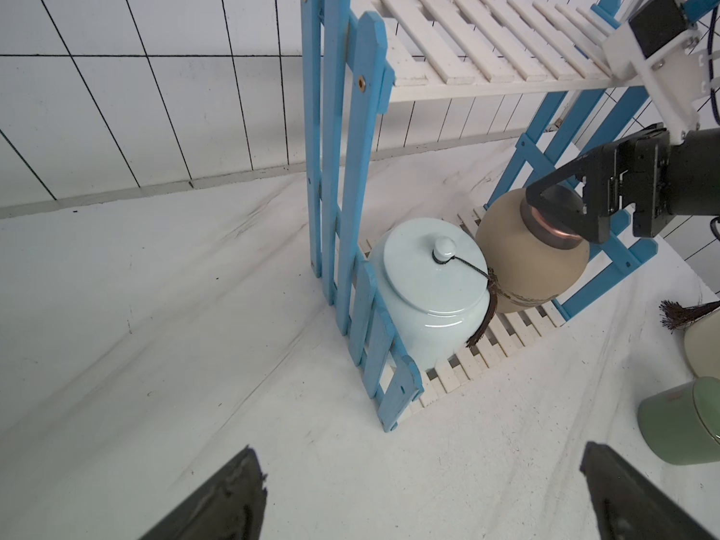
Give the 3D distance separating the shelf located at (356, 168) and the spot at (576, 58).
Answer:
18.2 cm.
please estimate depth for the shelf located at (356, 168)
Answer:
19.4 cm.
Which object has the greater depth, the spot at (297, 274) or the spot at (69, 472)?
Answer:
The spot at (297, 274).
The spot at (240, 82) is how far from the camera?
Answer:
41.3 cm.
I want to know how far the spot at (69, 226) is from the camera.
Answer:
40.3 cm.
